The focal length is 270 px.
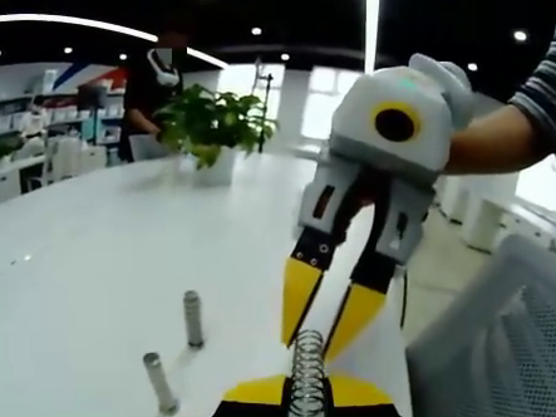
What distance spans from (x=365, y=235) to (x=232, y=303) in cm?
35.6

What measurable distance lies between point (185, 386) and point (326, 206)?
176 millimetres

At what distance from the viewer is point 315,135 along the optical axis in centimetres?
470.6

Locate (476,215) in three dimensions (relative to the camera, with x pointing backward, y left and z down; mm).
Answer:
(-2710, -2493, -9)

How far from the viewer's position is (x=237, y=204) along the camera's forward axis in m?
0.668

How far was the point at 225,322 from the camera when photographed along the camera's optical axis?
9.93 inches

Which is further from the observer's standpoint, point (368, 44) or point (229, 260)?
point (368, 44)

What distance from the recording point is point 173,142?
2.704 feet

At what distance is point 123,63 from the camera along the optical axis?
3903 mm

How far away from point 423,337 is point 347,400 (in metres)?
0.209

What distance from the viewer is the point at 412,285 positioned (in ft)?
6.131

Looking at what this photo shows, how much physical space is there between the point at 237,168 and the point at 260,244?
0.824m

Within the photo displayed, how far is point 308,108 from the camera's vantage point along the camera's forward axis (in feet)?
15.232

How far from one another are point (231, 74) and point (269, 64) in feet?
2.519

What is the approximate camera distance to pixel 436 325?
213 millimetres

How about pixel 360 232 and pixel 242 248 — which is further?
pixel 360 232

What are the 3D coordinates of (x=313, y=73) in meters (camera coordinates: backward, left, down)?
(-4.463, -0.561, -2.521)

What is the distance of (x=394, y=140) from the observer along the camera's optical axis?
139mm

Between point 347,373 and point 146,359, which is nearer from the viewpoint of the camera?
point 146,359

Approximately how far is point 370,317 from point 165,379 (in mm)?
137

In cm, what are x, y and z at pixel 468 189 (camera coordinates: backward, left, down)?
(-357.7, -309.5, -44.7)

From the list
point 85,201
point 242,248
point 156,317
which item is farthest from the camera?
point 85,201

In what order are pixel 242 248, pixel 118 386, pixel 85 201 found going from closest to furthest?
1. pixel 118 386
2. pixel 242 248
3. pixel 85 201
